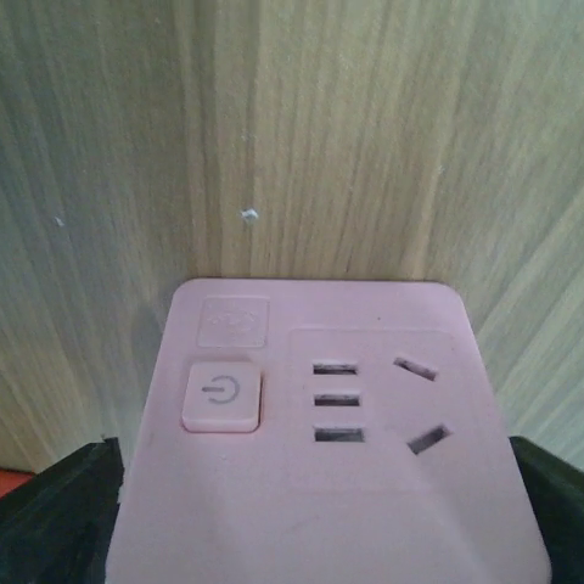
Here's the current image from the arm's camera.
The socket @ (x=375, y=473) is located 0.029 m from the end effector's fingertips.
